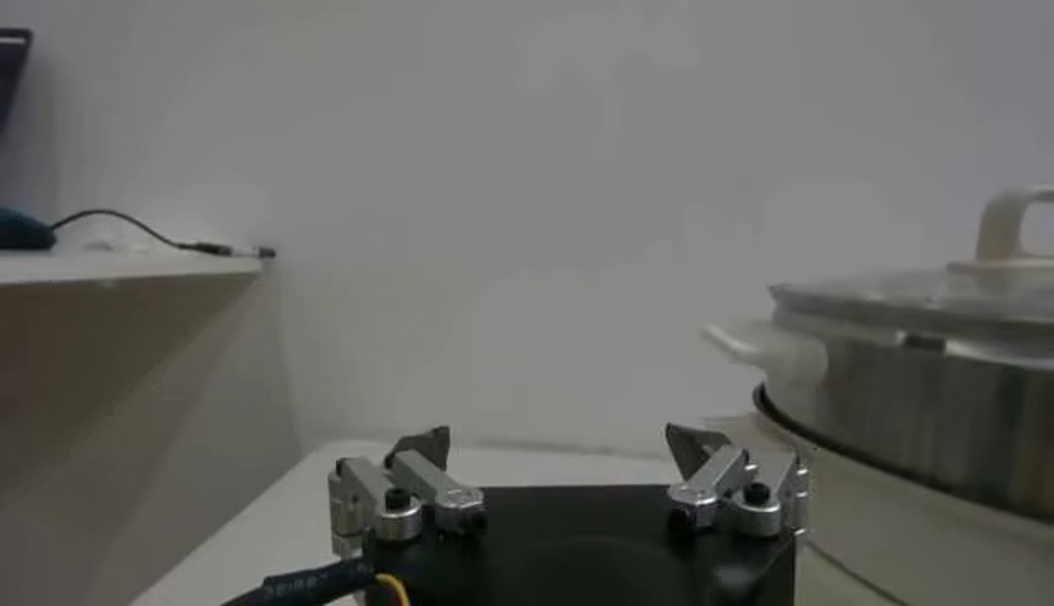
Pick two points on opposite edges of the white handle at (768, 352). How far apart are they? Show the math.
Real span ≈ 7.2 cm
Edge pixels: (705, 329), (826, 373)
Span in pixels = √((826 - 705)² + (373 - 329)²) = 129 px
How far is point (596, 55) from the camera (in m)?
0.60
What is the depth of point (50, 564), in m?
0.68
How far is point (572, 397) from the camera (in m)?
0.64
